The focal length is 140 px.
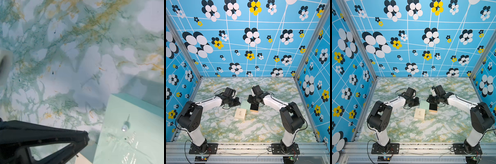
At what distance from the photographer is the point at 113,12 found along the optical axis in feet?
0.693

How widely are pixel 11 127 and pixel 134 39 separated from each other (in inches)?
6.75

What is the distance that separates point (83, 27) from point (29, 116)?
24.6cm

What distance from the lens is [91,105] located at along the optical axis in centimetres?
23.5

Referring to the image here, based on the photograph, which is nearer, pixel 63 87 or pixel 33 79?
pixel 63 87

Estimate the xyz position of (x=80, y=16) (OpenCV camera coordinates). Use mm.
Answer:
(2, -107, 265)

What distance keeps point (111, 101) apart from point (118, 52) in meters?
0.075

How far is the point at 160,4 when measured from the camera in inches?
6.21

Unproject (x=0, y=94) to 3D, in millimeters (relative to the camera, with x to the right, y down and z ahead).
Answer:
(-234, 41, 520)

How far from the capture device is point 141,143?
13.0 cm

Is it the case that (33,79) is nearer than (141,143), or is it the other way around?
(141,143)

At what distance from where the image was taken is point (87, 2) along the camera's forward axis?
10.04 inches

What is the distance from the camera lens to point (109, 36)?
21.5cm

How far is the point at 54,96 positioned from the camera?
0.314 m

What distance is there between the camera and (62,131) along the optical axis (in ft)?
0.537

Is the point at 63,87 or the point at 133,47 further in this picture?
the point at 63,87

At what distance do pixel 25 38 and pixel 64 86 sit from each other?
193 mm

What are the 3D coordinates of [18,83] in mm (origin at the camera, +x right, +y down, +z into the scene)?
(-158, 6, 435)

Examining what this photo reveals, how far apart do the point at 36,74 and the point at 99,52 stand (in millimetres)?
192

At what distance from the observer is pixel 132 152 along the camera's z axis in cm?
13.7

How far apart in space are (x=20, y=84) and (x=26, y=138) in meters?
0.300

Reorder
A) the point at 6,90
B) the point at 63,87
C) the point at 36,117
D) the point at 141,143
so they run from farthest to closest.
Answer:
the point at 6,90
the point at 36,117
the point at 63,87
the point at 141,143

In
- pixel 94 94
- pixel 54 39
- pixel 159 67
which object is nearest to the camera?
pixel 159 67
